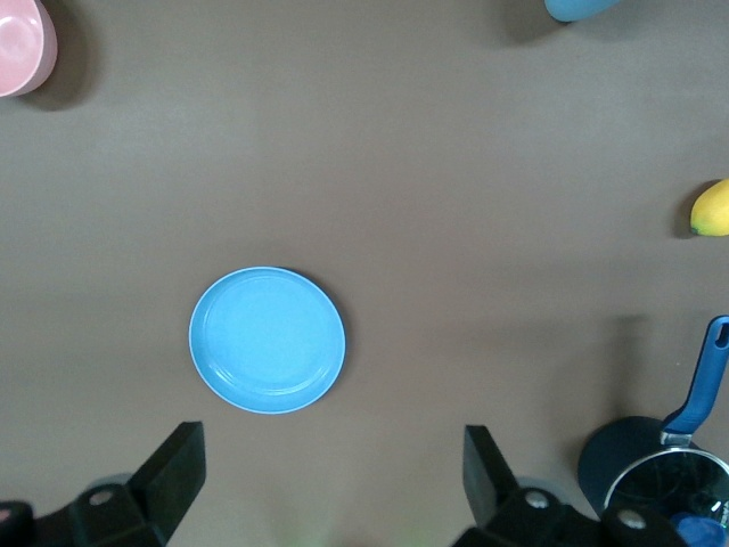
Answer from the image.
lateral correction for the blue plate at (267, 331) - left
the blue plate depth (from camera) - 22.6 in
